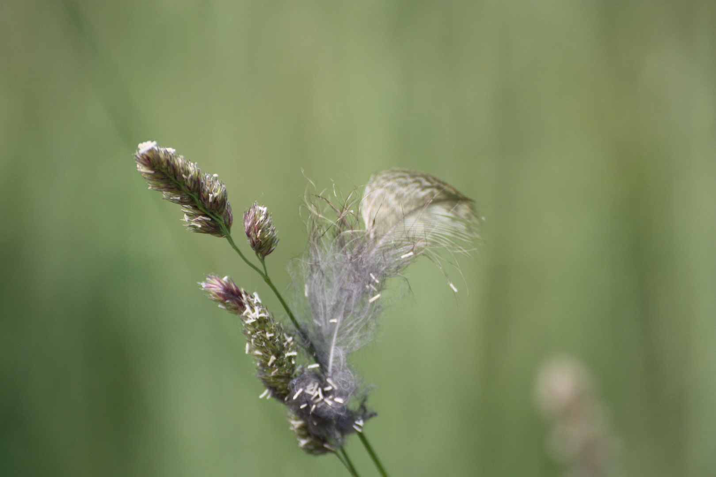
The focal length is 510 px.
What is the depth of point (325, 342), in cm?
9.5
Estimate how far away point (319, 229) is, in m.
0.101
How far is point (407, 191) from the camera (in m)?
0.094
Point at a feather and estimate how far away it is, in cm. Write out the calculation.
Position in the image: (361, 285)
Edges: (312, 450), (413, 172)
Span in the image = √((413 − 312)² + (450 − 172)²) = 296 px
True span ≈ 5.5 cm
Depth = focal length × true span ÷ span in the image = 510 × 5.5 ÷ 296 = 9.5 cm
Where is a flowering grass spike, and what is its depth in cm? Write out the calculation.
Position in the image: (258, 335)
Edges: (214, 274), (290, 390)
Span in the image = √((290 − 214)² + (390 − 274)²) = 139 px
True span ≈ 2.3 cm
Depth = focal length × true span ÷ span in the image = 510 × 2.3 ÷ 139 = 8.4 cm
